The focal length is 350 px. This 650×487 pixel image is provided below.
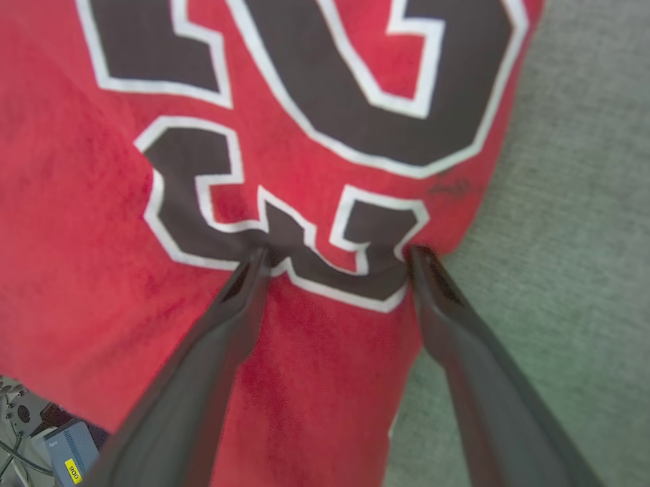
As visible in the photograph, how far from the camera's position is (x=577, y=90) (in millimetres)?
76

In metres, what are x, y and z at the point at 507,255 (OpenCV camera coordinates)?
(0.046, 0.003, 0.087)

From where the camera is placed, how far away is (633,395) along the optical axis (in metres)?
0.09

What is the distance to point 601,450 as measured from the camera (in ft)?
0.30

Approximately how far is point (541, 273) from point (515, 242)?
0.034 ft

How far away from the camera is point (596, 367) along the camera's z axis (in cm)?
8.7

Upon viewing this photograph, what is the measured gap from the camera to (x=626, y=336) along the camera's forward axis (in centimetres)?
8.3

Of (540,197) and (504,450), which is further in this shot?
(540,197)

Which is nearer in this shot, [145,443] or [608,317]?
[145,443]

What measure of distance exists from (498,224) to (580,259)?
2.1 cm

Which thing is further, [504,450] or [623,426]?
[623,426]

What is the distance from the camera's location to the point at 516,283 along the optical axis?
0.09 meters

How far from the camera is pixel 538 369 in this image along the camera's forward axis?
0.09 m

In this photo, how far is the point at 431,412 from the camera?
10.5 cm

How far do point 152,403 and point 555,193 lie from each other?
97 millimetres

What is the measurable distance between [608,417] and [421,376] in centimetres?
5.0

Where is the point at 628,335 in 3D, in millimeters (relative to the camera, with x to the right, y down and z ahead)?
(76, 23, 83)

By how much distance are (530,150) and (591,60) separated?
0.076 ft

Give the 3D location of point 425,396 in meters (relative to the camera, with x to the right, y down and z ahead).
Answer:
(0.030, 0.046, 0.104)

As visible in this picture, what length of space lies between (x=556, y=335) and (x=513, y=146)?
0.05 meters

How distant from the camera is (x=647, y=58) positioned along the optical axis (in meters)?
0.07
